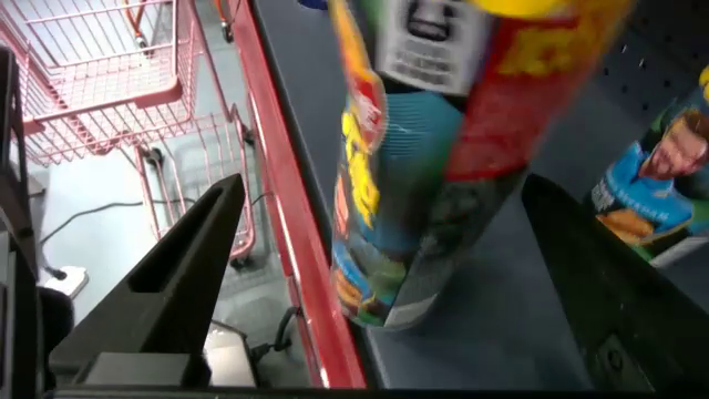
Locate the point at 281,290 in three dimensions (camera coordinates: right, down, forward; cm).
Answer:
(-22.4, 29.6, 116.3)

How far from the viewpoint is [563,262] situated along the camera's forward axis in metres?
0.101

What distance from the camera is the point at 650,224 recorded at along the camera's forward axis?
0.204 meters

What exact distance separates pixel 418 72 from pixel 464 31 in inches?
0.43

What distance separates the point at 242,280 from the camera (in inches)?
47.55

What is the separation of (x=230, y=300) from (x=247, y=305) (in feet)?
0.195

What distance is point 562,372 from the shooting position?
0.667 feet

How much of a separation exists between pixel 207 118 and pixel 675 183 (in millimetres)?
1533

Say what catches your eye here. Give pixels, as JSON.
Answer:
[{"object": "cart", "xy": [100, 67]}]

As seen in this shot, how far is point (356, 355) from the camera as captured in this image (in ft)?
0.687

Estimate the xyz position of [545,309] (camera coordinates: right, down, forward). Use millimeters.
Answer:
(117, 68, 222)

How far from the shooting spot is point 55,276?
1.240 metres

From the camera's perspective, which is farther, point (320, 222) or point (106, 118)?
point (106, 118)

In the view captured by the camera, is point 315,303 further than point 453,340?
Yes

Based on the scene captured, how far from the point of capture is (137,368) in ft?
0.206

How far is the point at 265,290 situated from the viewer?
117.6 centimetres

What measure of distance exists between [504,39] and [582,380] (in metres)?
0.217

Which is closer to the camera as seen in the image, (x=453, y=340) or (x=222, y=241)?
(x=222, y=241)
